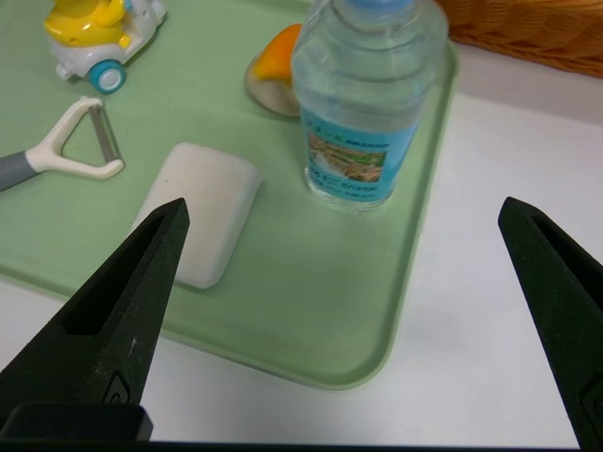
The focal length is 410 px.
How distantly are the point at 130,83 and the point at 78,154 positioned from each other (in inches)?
2.68

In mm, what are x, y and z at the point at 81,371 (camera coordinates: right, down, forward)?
(-35, 23, 65)

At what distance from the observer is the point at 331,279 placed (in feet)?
0.862

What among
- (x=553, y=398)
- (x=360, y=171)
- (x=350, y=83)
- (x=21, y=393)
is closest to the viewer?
(x=21, y=393)

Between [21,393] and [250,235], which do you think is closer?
[21,393]

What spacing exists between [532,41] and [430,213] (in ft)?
0.478

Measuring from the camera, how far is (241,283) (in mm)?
265

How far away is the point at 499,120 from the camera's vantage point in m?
0.296

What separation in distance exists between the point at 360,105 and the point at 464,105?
17.1cm

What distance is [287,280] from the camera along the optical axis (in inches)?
10.39

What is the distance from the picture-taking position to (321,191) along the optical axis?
0.262m

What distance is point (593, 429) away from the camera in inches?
2.93

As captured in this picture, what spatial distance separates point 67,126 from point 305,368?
24.1 cm

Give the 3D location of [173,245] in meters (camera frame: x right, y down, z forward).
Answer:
(-0.034, 0.005, 0.107)

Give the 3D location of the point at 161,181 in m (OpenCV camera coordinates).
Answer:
(-0.089, -0.028, 0.259)

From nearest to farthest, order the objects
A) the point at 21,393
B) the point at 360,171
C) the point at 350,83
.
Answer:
the point at 21,393, the point at 350,83, the point at 360,171

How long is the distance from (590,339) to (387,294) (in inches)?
7.22

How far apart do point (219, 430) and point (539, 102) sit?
316 mm

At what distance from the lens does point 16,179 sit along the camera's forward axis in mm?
283

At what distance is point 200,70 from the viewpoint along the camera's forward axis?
31.8cm

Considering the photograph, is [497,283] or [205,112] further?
[205,112]

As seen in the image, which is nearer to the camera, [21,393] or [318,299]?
[21,393]

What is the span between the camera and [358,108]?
167 millimetres
